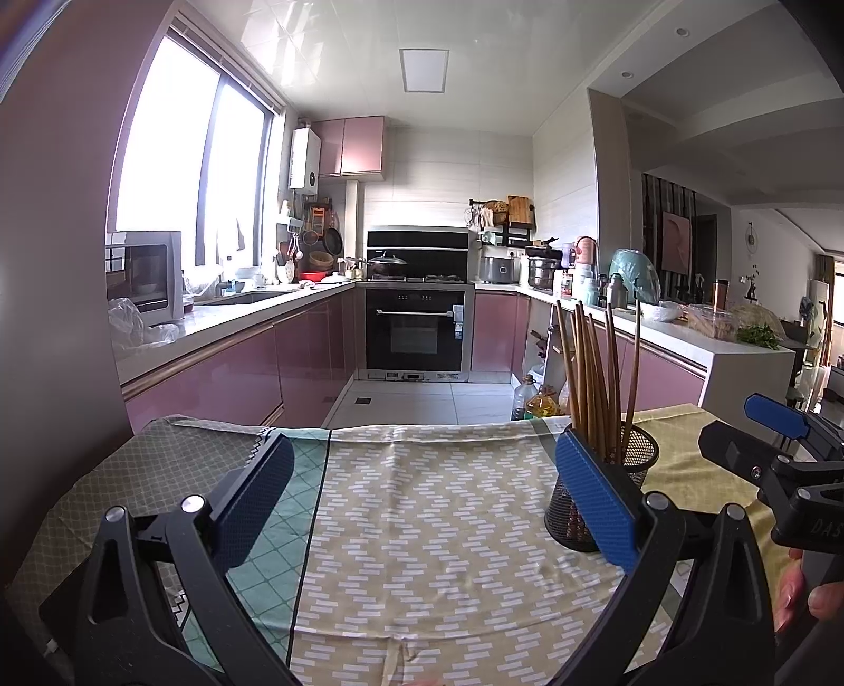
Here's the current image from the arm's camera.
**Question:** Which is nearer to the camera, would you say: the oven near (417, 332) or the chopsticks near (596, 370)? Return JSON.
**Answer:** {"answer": "chopsticks"}

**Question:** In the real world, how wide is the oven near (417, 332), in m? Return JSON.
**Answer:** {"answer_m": 0.831}

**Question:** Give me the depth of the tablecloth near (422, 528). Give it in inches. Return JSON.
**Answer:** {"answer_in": 10.5}

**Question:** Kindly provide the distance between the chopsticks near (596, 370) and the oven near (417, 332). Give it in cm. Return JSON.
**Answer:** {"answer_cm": 226.9}

